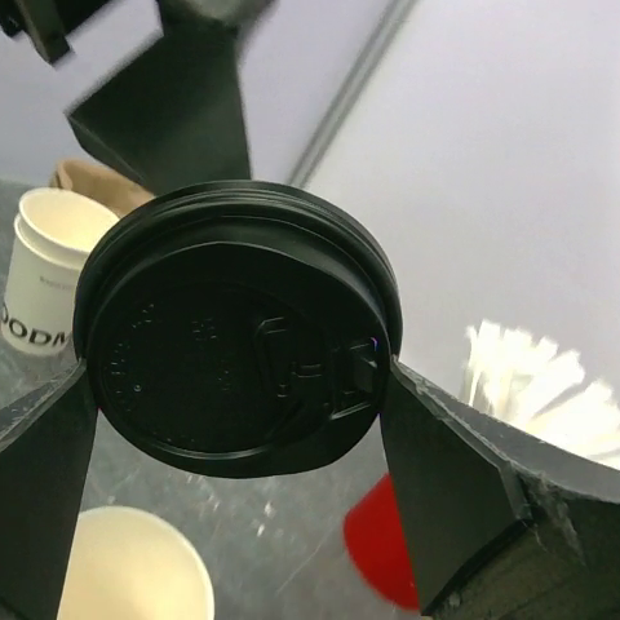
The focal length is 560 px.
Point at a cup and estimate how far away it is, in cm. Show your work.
Pixel: (62, 222)
Endpoints: (11, 346), (75, 193)
Apparent size = √((75 − 11)² + (346 − 193)²) = 166 px
Physical size ≈ 14.4 cm
Distance from the camera = focal length × physical size / apparent size = 560 × 14.4 / 166 = 48.6 cm
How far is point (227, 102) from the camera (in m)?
0.184
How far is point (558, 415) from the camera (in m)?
0.430
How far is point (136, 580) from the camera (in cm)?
28.5
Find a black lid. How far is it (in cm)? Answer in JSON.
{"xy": [240, 323], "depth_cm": 13.0}
